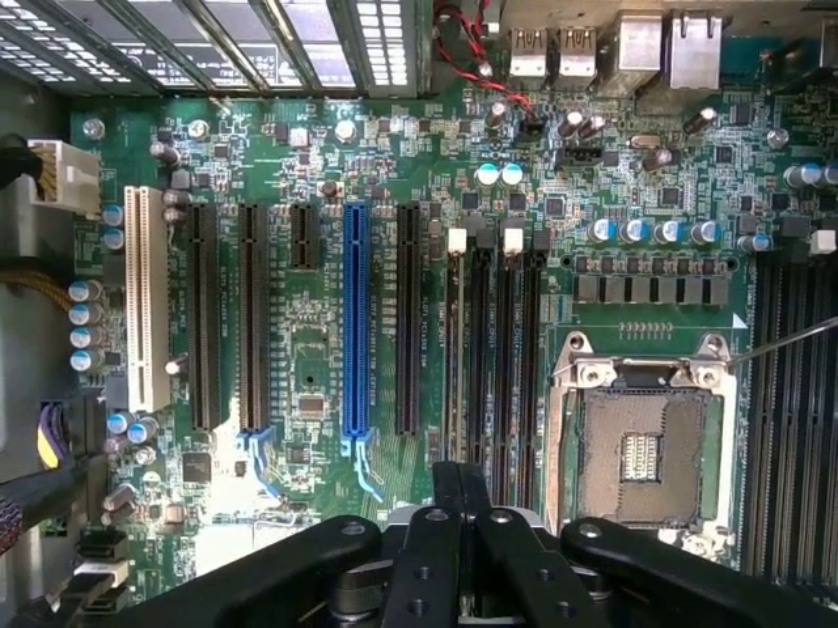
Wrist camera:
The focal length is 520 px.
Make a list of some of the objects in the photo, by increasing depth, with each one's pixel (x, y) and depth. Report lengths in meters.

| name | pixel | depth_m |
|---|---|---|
| cylindrical capacitor | [703, 118] | 0.191 |
| cylindrical capacitor | [571, 122] | 0.191 |
| cylindrical capacitor | [496, 113] | 0.191 |
| cylindrical capacitor | [595, 123] | 0.191 |
| white PCI slot | [147, 306] | 0.194 |
| cylindrical capacitor | [160, 151] | 0.194 |
| cylindrical capacitor | [487, 174] | 0.196 |
| cylindrical capacitor | [754, 244] | 0.197 |
| cylindrical capacitor | [635, 230] | 0.197 |
| cylindrical capacitor | [665, 232] | 0.197 |
| cylindrical capacitor | [803, 175] | 0.197 |
| cylindrical capacitor | [707, 232] | 0.197 |
| cylindrical capacitor | [79, 291] | 0.199 |
| black PCIe slot | [202, 272] | 0.199 |
| black PCIe slot | [253, 250] | 0.199 |
| cylindrical capacitor | [88, 313] | 0.200 |
| cylindrical capacitor | [81, 360] | 0.200 |
| black RAM slot | [409, 250] | 0.201 |
| cylindrical capacitor | [143, 429] | 0.203 |
| cylindrical capacitor | [122, 495] | 0.208 |

